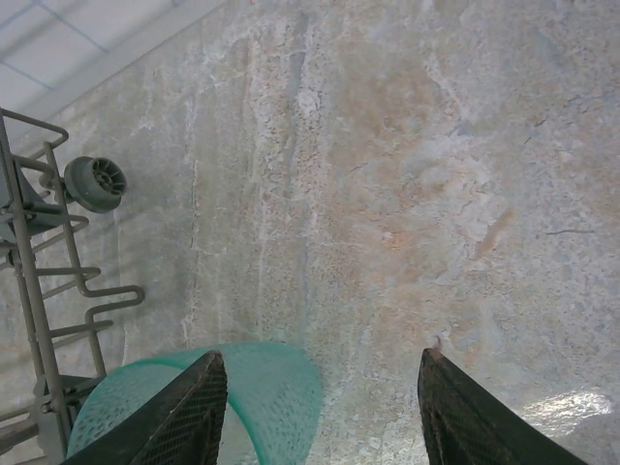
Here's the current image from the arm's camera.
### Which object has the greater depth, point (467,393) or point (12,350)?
point (12,350)

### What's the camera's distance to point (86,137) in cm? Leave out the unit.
27.0

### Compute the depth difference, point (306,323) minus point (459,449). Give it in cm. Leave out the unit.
13.8

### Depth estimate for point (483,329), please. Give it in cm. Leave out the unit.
18.3

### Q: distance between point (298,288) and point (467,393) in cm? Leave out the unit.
14.9

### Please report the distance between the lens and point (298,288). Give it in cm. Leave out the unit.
21.3

